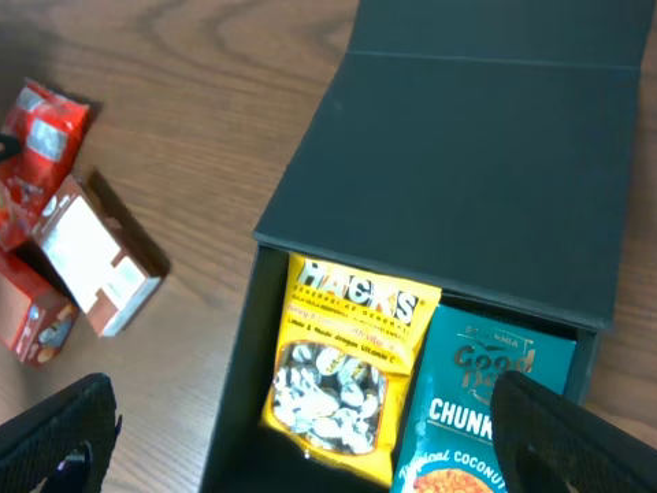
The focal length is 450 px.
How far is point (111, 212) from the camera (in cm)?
44.7
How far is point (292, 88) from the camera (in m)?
0.380
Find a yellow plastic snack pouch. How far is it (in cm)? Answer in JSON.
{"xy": [357, 312], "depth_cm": 30.7}
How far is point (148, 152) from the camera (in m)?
0.436
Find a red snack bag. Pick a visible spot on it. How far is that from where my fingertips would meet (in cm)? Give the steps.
Where the fingertips would meet: at (295, 407), depth: about 9.5 cm
Red snack bag: at (47, 118), depth: about 46.4 cm
Ahead = object depth - fingertip depth = 46.4 - 9.5 = 36.9 cm
Right of the fingertips: about -26.2 cm
Down from the fingertips: about -16.7 cm
Total distance = sqrt(ahead^2 + right^2 + down^2) = sqrt(36.9^2 + (-26.2)^2 + (-16.7)^2) = 48.2 cm
